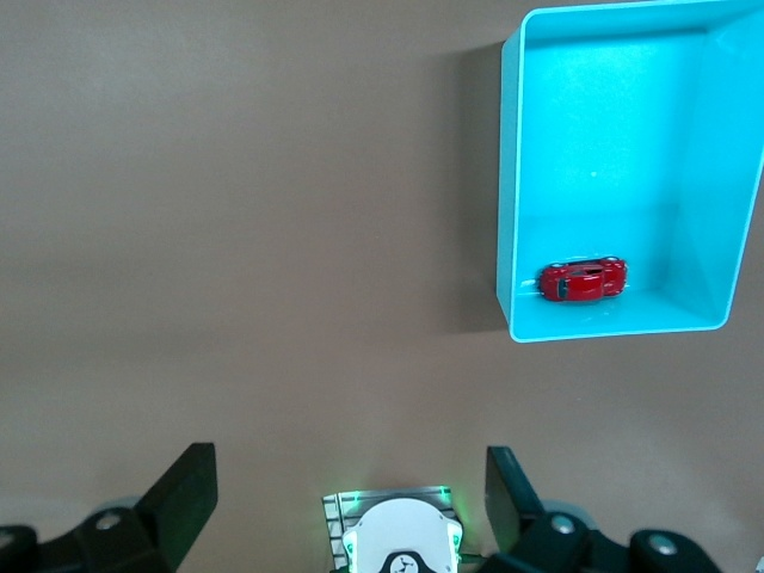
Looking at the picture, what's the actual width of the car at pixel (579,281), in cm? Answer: 4.9 cm
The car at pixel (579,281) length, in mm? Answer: 102 mm
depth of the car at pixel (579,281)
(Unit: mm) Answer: 564 mm
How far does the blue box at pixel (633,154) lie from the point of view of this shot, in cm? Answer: 54.1 cm
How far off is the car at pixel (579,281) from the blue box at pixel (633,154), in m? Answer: 0.161 m
